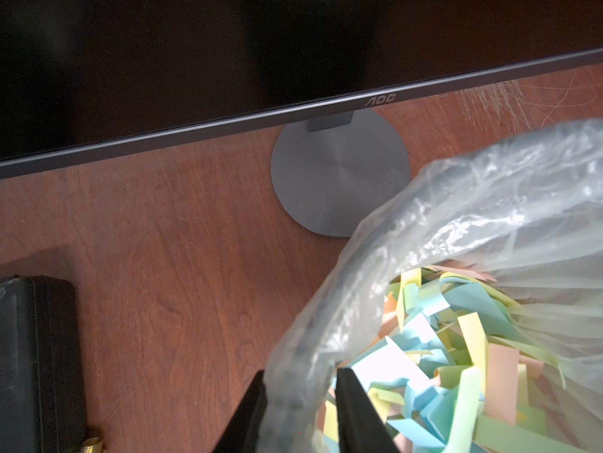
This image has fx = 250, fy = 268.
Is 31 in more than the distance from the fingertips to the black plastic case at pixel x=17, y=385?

Yes.

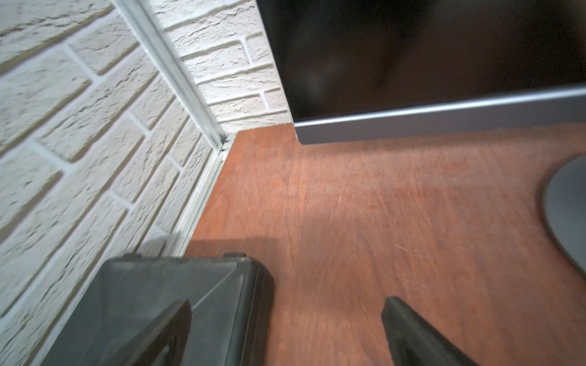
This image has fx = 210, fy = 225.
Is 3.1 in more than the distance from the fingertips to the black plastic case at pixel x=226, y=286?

No.

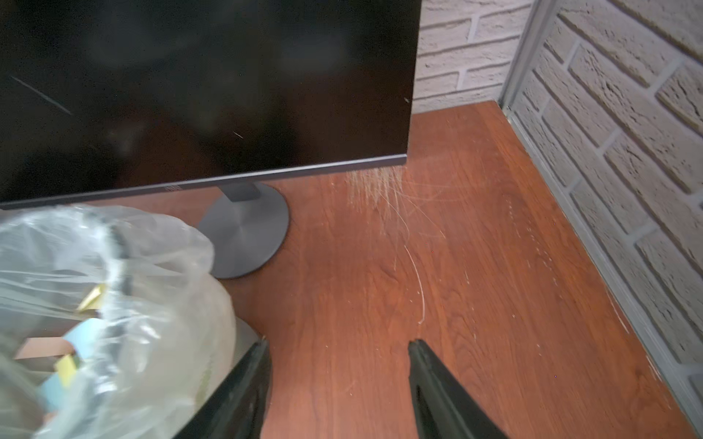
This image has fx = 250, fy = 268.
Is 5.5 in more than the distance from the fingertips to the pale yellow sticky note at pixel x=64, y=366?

No.

